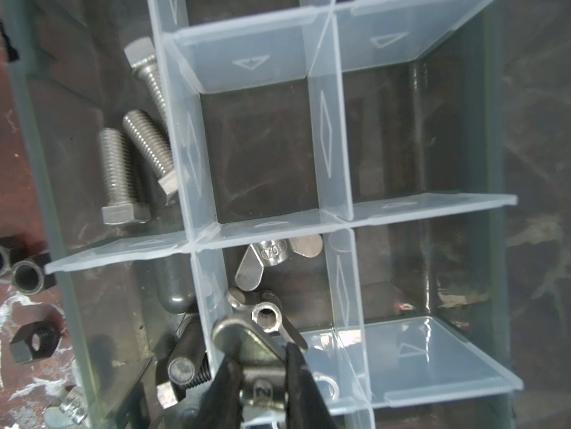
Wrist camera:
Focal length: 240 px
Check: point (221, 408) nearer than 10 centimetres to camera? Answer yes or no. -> yes
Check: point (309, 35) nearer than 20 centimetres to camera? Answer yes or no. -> yes
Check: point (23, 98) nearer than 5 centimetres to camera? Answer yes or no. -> no
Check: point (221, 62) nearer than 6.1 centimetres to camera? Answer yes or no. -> no
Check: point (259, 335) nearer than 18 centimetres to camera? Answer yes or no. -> yes
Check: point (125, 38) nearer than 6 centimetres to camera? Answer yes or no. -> no
